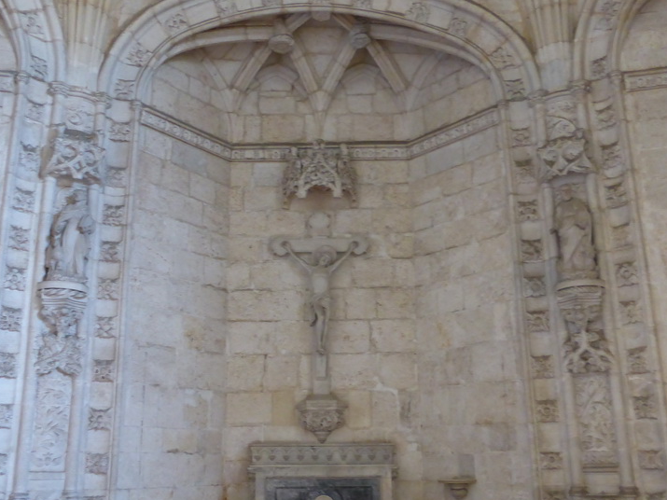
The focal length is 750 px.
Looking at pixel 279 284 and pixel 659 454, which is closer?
pixel 659 454

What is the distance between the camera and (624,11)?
8777 mm

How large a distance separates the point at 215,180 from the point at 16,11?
317 centimetres

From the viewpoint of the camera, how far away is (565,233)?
8179 millimetres

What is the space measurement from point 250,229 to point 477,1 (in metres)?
4.16

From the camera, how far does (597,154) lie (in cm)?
852

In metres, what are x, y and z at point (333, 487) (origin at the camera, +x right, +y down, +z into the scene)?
(0.00, 2.74, 8.62)

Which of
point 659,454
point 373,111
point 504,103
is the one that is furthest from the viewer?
point 373,111

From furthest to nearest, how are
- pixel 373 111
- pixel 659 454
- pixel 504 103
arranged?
pixel 373 111
pixel 504 103
pixel 659 454

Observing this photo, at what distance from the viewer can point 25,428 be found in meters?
7.51

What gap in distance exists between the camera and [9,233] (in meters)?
7.92

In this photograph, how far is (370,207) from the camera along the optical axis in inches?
408

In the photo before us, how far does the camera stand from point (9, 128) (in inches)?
325

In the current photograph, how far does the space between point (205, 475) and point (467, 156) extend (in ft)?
17.0

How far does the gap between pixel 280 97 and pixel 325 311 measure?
11.0ft

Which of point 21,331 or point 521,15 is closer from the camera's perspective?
point 21,331

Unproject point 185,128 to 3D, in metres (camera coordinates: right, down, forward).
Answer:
(-1.96, -1.60, 9.94)

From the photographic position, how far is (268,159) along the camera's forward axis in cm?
1055

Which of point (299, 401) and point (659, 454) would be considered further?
point (299, 401)

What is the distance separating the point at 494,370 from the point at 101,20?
629 cm

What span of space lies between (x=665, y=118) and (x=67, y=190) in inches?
264

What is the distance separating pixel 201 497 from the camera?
9032 millimetres

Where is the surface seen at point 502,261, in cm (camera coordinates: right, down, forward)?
(201, 14, 899)
